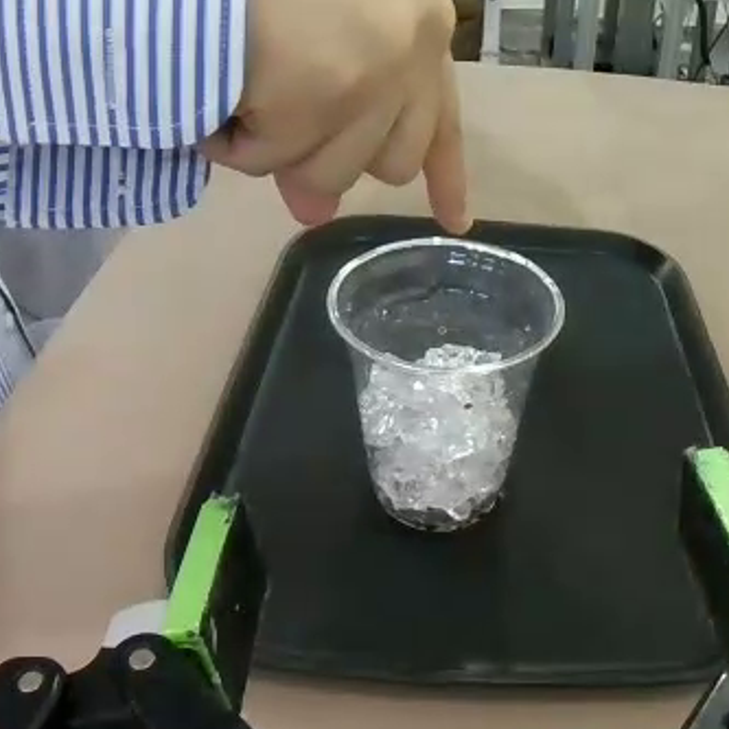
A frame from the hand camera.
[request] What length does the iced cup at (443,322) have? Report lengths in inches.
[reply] approx. 4.6 in
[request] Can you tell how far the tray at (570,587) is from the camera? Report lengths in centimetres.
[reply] approx. 31.9 cm
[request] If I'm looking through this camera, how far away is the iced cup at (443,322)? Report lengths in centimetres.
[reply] approx. 35.4 cm
